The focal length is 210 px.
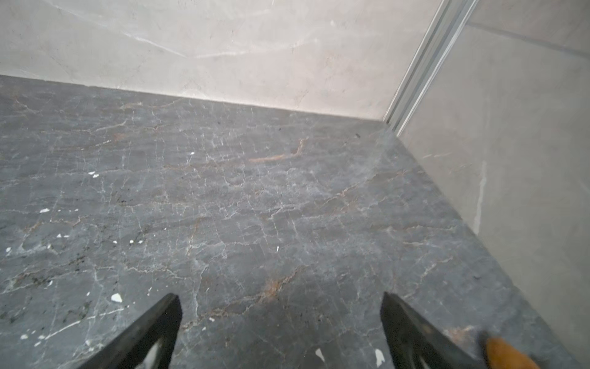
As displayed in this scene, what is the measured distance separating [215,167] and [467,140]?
413 millimetres

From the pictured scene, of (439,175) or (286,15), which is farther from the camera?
(439,175)

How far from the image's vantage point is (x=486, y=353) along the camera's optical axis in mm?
179

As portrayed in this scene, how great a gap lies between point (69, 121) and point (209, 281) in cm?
31.9

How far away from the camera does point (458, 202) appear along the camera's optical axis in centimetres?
34.8

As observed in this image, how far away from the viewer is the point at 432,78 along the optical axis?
41.6 cm

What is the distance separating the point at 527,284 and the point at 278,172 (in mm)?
330

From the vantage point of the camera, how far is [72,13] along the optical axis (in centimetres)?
32.7

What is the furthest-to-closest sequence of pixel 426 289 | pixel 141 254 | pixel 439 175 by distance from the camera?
pixel 439 175, pixel 426 289, pixel 141 254

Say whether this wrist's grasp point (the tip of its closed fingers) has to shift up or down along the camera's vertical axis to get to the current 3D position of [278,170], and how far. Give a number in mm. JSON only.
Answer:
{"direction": "up", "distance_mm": 70}

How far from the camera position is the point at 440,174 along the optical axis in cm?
38.4

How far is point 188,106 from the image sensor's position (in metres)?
0.382

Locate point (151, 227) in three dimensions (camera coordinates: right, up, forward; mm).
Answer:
(-134, -40, 208)

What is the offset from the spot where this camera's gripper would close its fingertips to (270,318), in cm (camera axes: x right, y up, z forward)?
(-1.2, -5.2, 7.6)

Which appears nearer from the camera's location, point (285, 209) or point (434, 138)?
point (285, 209)

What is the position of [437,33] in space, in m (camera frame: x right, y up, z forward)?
(0.282, 0.260, 0.379)

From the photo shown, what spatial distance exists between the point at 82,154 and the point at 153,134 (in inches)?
3.31

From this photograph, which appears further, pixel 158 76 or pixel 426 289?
pixel 158 76

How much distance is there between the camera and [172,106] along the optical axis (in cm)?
37.1

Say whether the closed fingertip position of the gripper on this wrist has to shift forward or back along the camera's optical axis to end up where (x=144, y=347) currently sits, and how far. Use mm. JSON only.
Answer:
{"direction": "back", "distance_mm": 24}

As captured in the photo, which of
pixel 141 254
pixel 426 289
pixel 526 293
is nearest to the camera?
pixel 141 254

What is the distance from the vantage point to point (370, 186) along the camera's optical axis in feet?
1.012

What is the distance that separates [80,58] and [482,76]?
679mm

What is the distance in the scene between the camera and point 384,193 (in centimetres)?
30.3

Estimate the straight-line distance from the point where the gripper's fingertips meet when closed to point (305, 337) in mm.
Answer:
97

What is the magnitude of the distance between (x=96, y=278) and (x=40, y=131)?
0.242 m

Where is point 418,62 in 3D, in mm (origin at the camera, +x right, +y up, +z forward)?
(265, 226, 407)
